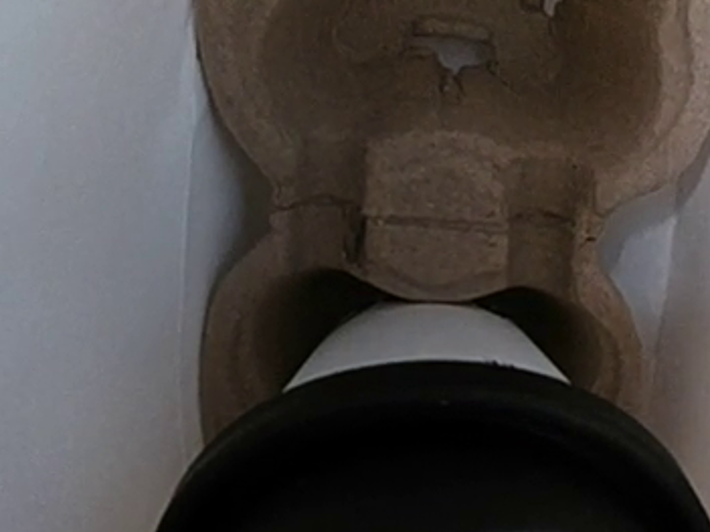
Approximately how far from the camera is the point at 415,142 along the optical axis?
132mm

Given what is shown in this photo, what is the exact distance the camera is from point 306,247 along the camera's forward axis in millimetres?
143

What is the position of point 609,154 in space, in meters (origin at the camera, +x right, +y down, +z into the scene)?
(0.051, -0.023, 0.132)

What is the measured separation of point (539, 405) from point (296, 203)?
75mm

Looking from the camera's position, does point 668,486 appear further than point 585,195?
No

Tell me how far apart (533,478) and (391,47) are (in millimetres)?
104

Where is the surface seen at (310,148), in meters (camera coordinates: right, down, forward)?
(-0.009, -0.024, 0.139)

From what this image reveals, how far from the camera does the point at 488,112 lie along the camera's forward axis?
0.139m

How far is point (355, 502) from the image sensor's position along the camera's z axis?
3.08 inches

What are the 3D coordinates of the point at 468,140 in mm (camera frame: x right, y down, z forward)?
(22, -25, 133)

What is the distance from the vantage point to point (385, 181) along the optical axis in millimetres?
134

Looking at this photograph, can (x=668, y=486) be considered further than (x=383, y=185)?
No

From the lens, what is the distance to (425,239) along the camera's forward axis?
13.7cm

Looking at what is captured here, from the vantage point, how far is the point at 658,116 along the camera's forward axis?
5.03 inches

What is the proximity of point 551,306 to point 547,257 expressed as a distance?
0.012m

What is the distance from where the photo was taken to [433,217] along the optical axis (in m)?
0.136

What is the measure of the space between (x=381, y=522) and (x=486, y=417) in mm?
19

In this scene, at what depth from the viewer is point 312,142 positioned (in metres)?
0.139
